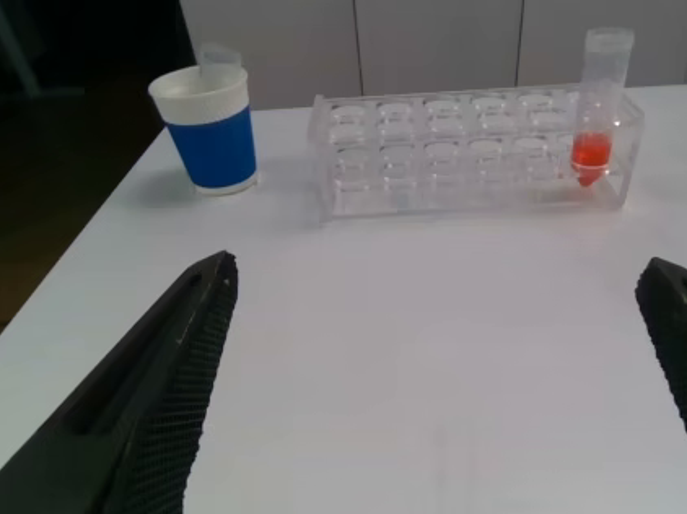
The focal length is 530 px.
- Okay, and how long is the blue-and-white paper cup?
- around 0.107m
